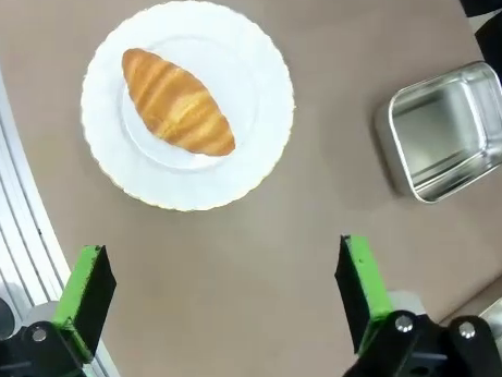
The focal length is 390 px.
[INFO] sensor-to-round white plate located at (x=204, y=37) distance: 41 cm.
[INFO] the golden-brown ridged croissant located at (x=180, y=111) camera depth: 37 cm.
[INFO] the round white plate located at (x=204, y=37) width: 22 cm.
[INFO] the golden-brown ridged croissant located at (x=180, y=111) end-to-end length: 13 cm.
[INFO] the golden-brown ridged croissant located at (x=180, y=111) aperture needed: 7 cm.
